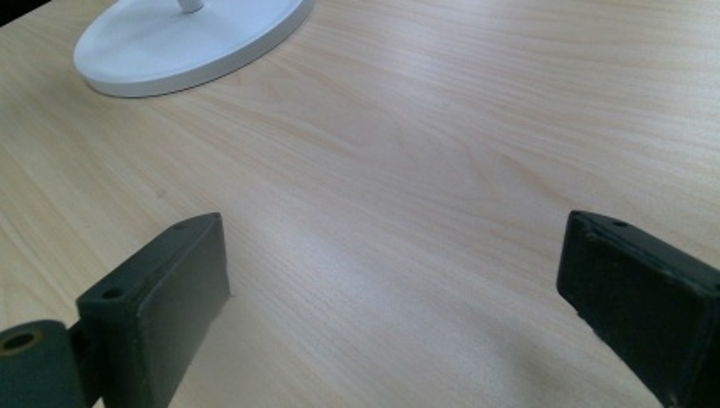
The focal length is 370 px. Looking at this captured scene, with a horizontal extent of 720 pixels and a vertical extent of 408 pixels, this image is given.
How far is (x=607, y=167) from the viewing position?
15.5 centimetres

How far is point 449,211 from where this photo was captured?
15.7cm

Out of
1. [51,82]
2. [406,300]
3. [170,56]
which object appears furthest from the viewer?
[51,82]

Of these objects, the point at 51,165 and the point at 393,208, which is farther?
the point at 51,165

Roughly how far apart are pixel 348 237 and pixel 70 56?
0.331 metres

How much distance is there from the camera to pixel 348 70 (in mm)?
231

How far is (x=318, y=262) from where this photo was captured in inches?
6.08

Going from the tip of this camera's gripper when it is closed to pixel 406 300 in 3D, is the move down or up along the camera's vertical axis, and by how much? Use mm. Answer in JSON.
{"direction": "down", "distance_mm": 27}

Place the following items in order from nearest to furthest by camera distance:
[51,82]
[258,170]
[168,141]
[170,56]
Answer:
[258,170] → [168,141] → [170,56] → [51,82]

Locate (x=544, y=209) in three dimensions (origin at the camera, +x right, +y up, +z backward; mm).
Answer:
(75, -2, -149)

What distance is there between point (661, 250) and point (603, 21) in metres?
0.201

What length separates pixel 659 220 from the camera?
0.450 feet

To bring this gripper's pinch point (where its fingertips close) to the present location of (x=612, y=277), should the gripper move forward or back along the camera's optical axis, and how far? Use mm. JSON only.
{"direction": "back", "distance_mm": 36}

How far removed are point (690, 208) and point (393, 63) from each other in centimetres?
16.2

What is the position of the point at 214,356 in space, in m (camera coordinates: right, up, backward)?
(-0.055, -0.057, -0.139)

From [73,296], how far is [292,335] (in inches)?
4.39

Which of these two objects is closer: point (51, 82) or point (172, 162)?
point (172, 162)

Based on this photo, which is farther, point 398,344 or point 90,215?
point 90,215

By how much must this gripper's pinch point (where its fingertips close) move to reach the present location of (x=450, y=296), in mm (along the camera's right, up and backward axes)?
(25, -25, -23)

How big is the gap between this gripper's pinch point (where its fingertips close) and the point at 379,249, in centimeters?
4.2

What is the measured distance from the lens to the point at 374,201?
0.167 m

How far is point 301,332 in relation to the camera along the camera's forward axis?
5.45 inches

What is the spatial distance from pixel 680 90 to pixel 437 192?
0.411 feet

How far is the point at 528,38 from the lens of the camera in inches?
8.50

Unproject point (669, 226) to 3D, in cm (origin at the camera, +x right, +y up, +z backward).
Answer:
(11.5, -0.8, -13.5)

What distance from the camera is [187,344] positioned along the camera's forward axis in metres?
0.073

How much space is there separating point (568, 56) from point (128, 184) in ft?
0.836
